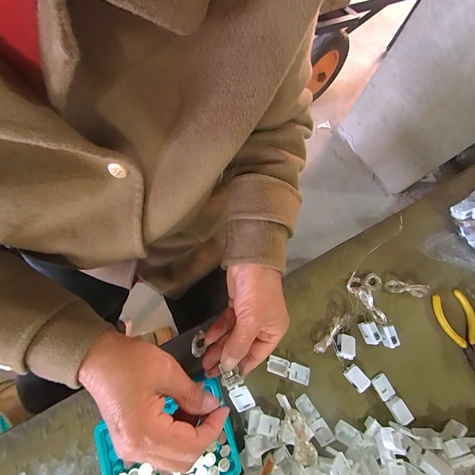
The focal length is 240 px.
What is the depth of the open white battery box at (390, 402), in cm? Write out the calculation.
Edges: (376, 375), (408, 424)
Physical span ≈ 7.2 cm
Span in the image = √((408 - 376)² + (424 - 375)²) = 59 px
Depth = focal length × physical span / span in the image = 240 × 7.2 / 59 = 29.3 cm
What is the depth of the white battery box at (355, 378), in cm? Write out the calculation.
Edges: (347, 367), (367, 389)
Physical span ≈ 3.7 cm
Span in the image = √((367 - 347)² + (389 - 367)²) = 30 px
Depth = focal length × physical span / span in the image = 240 × 3.7 / 30 = 29.6 cm
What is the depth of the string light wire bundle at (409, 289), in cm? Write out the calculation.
Edges: (384, 285), (429, 292)
Physical span ≈ 6.2 cm
Span in the image = √((429 - 384)² + (292 - 285)²) = 46 px
Depth = focal length × physical span / span in the image = 240 × 6.2 / 46 = 32.3 cm
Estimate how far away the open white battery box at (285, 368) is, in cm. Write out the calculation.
Edges: (267, 361), (309, 377)
Physical span ≈ 5.6 cm
Span in the image = √((309 - 267)² + (377 - 361)²) = 45 px
Depth = focal length × physical span / span in the image = 240 × 5.6 / 45 = 29.9 cm
